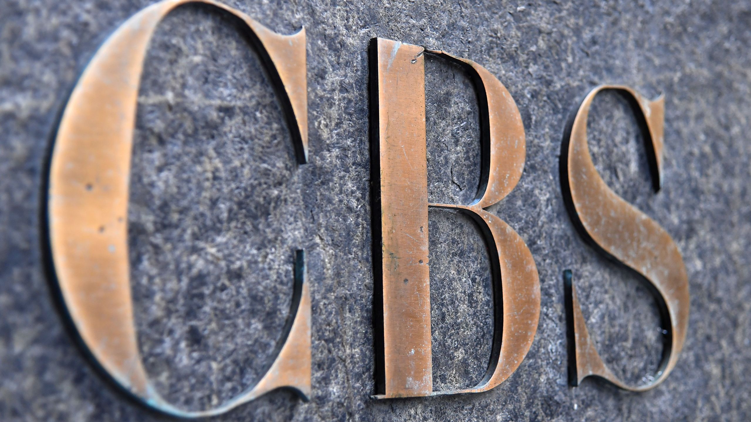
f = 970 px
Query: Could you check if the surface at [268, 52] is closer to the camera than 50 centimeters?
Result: No
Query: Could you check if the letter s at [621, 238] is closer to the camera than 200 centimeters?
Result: Yes
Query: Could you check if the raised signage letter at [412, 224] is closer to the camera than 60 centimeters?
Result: No
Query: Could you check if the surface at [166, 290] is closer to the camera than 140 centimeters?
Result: Yes
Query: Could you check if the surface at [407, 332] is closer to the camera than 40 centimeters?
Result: No
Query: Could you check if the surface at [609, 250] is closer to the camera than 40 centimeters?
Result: No
